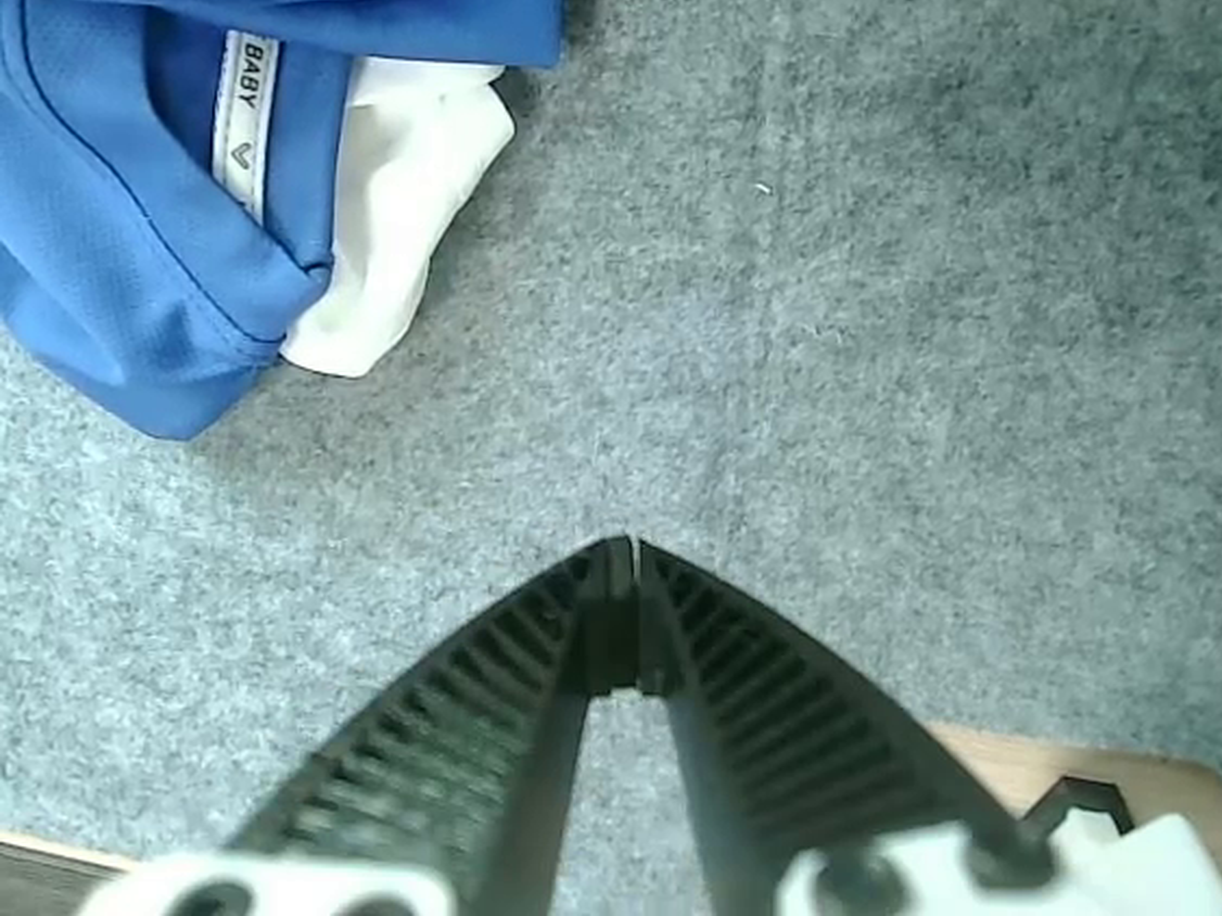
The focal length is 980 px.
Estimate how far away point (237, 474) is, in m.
0.269
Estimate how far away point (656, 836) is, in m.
0.271
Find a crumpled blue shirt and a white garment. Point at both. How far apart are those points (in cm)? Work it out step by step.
Crumpled blue shirt: at (153, 200), depth ≈ 20.5 cm
White garment: at (402, 200), depth ≈ 22.2 cm
Gap across the image ≈ 4.7 cm
Depth gap = 22.2 - 20.5 = 1.7 cm
Straight-line distance = √(gap across the image² + depth gap²) = √(4.7² + 1.7²) = 5.0 cm
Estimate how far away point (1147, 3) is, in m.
0.211
